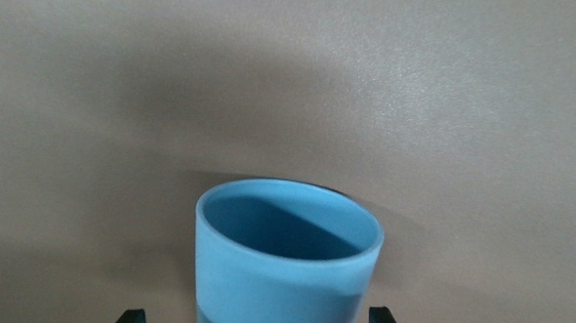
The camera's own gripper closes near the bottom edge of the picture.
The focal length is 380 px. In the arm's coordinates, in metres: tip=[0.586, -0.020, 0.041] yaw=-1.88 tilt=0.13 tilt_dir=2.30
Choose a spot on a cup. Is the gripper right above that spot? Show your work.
Cup: at (283, 295)
Spot straight below the gripper: (258, 315)
Error right in the image ≈ 0.013 m
Error up in the image ≈ 0.022 m
Image right, in the arm's axes = (cos(yaw), sin(yaw)) = (cos(-1.88), sin(-1.88)) = (-0.304, -0.953)
Image up, in the arm's axes = (-sin(yaw), cos(yaw)) = (0.953, -0.304)
Move = error right × image right + error up × image up = 0.013 × (-0.304, -0.953) + 0.022 × (0.953, -0.304) = (0.017, -0.019) m
Goal = tip + move = (0.586, -0.020) + (0.017, -0.019) = (0.603, -0.039) m
Distance to move = √(0.017² + (-0.019)²) = 0.025 m
Lined up (within 0.02 m)? 0.025 ≥ 0.02, so no
